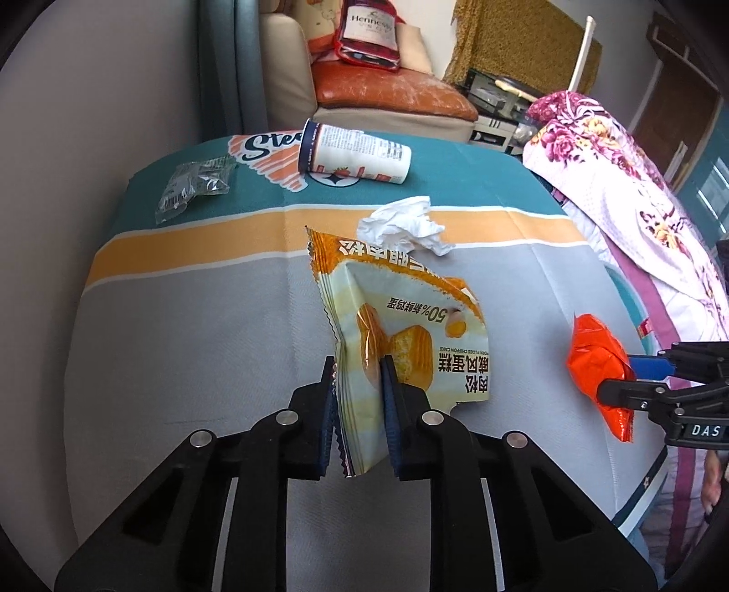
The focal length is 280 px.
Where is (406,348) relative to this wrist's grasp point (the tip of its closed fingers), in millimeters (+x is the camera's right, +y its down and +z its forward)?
(25, -9, 6)

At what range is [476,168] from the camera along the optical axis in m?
0.334

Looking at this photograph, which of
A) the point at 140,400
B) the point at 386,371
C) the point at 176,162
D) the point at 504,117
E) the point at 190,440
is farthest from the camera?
the point at 504,117

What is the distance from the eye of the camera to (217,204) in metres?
0.230

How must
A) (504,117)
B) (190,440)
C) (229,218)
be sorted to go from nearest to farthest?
(190,440), (229,218), (504,117)

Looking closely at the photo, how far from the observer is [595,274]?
0.853 ft

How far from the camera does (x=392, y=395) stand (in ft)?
0.293

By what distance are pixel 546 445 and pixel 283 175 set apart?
33.8 cm

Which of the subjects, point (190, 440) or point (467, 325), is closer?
point (190, 440)

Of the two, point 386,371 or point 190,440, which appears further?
point 386,371

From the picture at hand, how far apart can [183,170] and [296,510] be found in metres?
0.308

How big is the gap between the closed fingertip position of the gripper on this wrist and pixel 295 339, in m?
0.059

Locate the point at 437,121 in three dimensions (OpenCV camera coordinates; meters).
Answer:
(0.295, -0.637, 0.848)

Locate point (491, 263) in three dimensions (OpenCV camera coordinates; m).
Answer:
(0.125, -0.030, 0.236)

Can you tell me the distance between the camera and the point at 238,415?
0.470ft

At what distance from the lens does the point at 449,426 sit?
7.1 centimetres

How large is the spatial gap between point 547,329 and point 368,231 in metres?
0.178

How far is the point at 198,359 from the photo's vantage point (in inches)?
6.16

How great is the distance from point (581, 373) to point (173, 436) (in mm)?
249

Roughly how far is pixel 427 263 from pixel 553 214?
0.255 m

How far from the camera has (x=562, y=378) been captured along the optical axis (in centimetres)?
18.1

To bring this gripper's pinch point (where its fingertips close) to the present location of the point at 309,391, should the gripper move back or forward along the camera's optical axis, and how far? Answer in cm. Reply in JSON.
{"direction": "back", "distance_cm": 4.0}

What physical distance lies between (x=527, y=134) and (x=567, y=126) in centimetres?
90.1

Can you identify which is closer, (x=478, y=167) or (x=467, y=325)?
(x=467, y=325)

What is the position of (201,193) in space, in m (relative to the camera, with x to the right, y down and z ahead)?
(-0.140, -0.093, 0.213)

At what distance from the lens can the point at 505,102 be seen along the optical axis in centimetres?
114.3

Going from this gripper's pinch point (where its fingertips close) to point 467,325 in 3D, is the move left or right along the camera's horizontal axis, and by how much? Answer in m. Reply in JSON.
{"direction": "right", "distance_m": 0.065}
